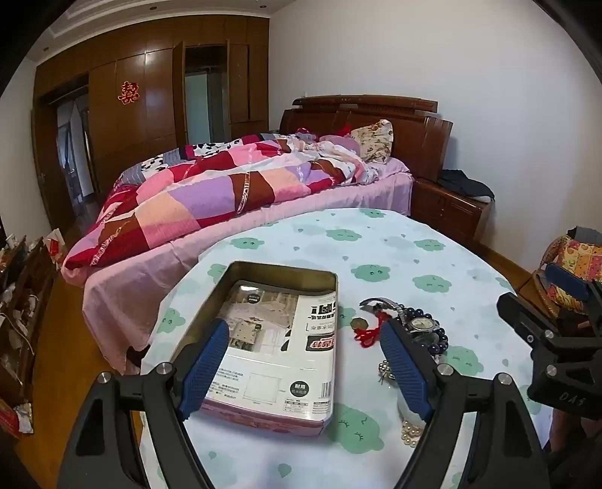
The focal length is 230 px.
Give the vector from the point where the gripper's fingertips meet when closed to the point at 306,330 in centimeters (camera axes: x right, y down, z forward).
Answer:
(0.3, 5.2, 14.4)

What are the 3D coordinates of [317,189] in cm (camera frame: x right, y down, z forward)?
(7.1, -34.7, 110.7)

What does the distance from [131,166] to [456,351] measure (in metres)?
3.42

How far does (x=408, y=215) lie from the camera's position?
4.974 ft

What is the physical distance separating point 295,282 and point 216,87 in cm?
380.3

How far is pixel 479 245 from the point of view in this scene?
4.663 feet

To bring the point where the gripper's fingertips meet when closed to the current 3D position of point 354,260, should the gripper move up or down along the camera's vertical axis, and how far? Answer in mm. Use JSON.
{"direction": "up", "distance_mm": 32}

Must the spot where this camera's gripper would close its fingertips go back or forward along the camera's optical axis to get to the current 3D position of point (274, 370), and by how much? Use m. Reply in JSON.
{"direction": "forward", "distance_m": 0.096}

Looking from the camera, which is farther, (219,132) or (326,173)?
(219,132)

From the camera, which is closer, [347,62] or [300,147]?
[300,147]

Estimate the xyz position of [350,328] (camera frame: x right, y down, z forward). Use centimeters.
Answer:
(5.9, 8.8, 28.1)

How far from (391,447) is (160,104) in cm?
348.3

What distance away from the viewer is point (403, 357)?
0.267 ft

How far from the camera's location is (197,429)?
15.9 centimetres

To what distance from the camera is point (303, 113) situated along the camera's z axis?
228.8 cm

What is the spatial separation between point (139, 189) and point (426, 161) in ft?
5.86

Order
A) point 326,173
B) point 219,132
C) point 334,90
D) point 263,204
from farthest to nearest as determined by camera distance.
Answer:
point 219,132 → point 334,90 → point 326,173 → point 263,204

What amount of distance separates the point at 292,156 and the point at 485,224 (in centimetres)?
140.6

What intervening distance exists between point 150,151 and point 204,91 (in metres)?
1.51

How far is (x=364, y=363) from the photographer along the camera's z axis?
0.777 ft

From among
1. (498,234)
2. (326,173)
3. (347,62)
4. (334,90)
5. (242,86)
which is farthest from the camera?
(242,86)

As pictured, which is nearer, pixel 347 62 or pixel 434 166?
pixel 434 166

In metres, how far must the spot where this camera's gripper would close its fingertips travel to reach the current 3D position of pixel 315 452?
0.14

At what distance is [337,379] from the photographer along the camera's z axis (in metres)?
0.22

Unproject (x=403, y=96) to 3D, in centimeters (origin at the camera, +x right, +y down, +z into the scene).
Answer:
(84.5, -138.5, 146.7)

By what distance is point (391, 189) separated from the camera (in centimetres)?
131.1

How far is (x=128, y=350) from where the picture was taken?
2.292 feet
